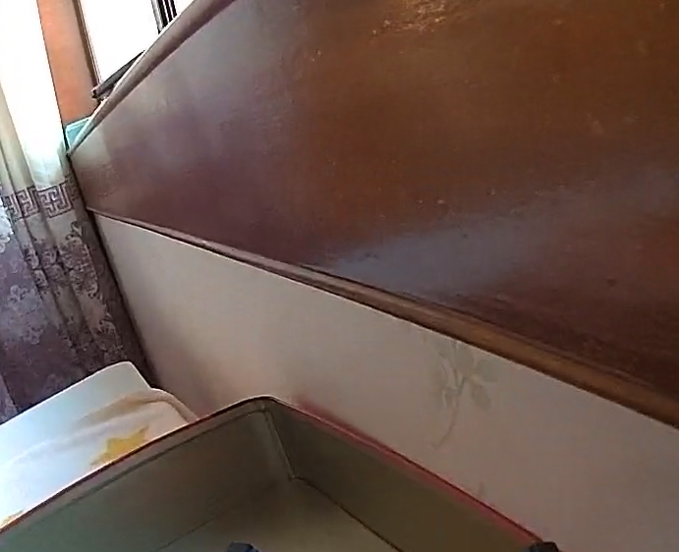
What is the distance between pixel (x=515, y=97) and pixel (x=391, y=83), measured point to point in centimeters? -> 3.7 centimeters
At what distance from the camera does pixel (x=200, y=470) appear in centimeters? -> 30.7 centimeters
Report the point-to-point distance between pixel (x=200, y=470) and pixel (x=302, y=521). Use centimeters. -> 6.2 centimeters
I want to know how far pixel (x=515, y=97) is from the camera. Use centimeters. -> 9.9 centimeters
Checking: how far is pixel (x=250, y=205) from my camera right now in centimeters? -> 23.8 centimeters
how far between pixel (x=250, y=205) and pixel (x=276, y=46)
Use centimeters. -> 8.1 centimeters
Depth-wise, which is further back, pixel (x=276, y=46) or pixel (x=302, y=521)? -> pixel (x=302, y=521)
